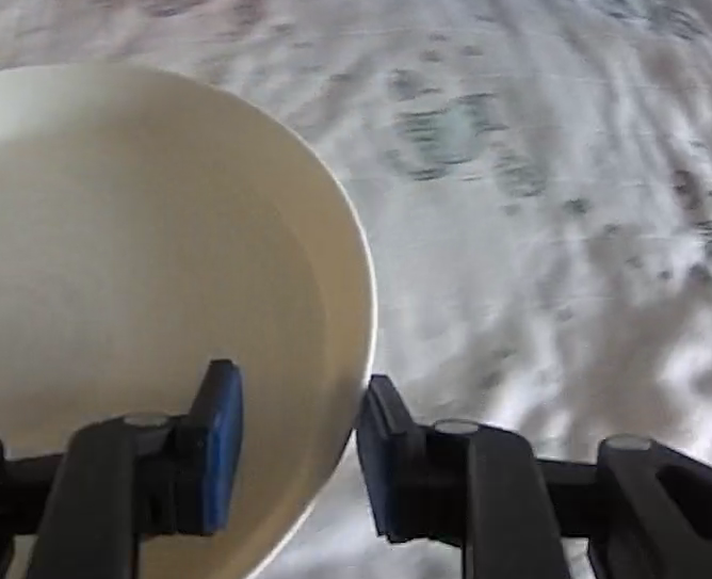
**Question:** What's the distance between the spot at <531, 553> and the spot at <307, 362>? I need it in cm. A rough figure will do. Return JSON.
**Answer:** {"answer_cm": 9}

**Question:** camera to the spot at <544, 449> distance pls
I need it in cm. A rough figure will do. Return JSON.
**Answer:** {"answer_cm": 21}

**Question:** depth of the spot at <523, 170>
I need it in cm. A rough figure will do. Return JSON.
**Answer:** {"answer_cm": 27}

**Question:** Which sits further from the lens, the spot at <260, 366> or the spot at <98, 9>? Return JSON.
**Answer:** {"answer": "spot at <98, 9>"}

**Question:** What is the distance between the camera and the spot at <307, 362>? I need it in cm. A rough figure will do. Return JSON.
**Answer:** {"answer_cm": 16}

